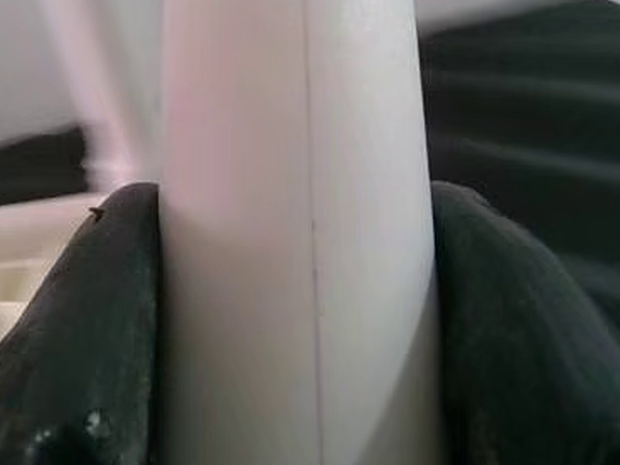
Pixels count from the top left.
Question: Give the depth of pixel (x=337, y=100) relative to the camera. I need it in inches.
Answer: The depth is 2.9 inches.

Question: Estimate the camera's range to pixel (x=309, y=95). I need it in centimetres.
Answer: 7.2 centimetres from the camera.

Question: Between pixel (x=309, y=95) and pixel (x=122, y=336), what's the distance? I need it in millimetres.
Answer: The distance is about 31 millimetres.

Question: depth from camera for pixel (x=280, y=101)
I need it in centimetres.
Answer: 7.0 centimetres or so.

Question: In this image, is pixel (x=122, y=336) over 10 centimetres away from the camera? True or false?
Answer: False

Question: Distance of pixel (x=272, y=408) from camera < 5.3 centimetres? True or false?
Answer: False

